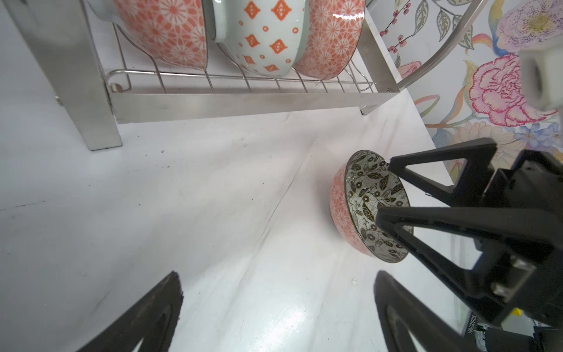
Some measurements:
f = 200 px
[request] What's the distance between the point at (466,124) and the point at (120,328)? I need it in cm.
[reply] 72.4cm
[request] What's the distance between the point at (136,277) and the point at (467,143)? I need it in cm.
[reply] 28.9cm
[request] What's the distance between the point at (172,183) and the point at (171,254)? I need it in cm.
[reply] 5.4cm
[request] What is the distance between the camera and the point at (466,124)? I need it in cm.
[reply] 51.5cm
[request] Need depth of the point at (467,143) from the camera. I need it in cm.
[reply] 17.7cm
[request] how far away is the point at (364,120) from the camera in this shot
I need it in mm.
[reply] 368mm
